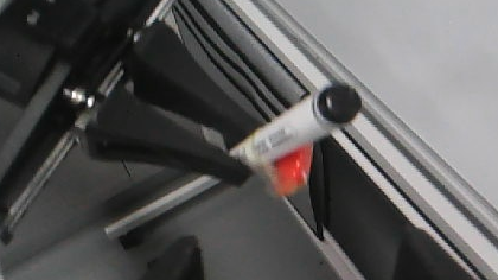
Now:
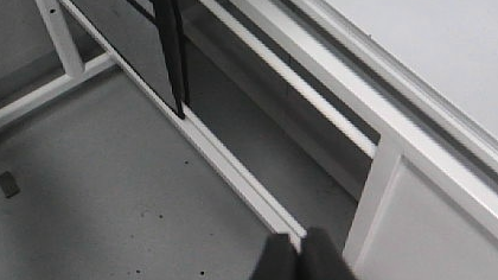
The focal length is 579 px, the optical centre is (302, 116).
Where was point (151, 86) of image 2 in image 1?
[292, 204]
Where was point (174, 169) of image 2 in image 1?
[307, 268]
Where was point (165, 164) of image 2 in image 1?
[298, 262]
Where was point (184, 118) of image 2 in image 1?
[323, 239]
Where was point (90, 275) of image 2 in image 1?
out of view
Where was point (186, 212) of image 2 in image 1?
out of view
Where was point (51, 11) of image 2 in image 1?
hidden
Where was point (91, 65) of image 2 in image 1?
hidden
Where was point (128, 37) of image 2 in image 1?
hidden
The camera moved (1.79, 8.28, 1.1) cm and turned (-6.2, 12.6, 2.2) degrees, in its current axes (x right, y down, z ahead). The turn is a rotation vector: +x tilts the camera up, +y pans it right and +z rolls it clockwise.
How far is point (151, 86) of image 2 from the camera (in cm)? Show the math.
Same point in image 1: (292, 204)
Lens distortion: small
Corrected for the turn = (292, 204) rotated by (6.2, -12.6, -2.2) degrees = (165, 145)
Parallax in y = 145 - 86 = 59 px
Pixels from centre = 145 - 116 = 29 px
Depth = (focal length × move down - pixels from centre × move ahead) / parallax = (579 × 8.28 - 29 × 1.1) / 59 = (4794.12 - 31.9) / 59 = 4762.22 / 59 = 80.7 cm
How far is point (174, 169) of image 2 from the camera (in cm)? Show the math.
Same point in image 1: (307, 268)
Lens distortion: small
Corrected for the turn = (307, 268) rotated by (6.2, -12.6, -2.2) degrees = (184, 207)
Parallax in y = 207 - 169 = 38 px
Pixels from centre = 207 - 116 = 91 px
Depth = (focal length × move down - pixels from centre × move ahead) / parallax = (579 × 8.28 - 91 × 1.1) / 38 = (4794.12 - 100.1) / 38 = 4694.02 / 38 = 123.5 cm
